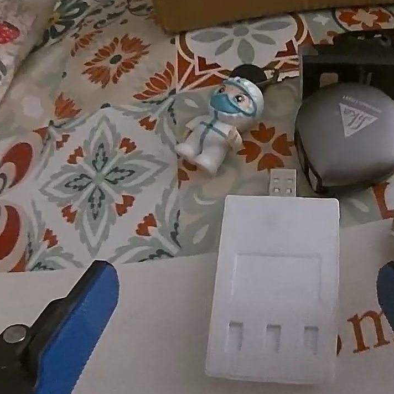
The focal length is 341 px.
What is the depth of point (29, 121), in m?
0.207
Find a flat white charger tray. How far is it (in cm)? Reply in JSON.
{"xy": [272, 295], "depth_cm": 12.2}
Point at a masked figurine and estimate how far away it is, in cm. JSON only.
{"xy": [224, 121], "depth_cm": 16.0}
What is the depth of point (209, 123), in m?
0.161
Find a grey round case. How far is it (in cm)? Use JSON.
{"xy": [351, 142], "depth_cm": 14.0}
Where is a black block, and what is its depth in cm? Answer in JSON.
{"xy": [364, 67], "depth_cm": 16.4}
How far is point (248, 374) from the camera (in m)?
0.108
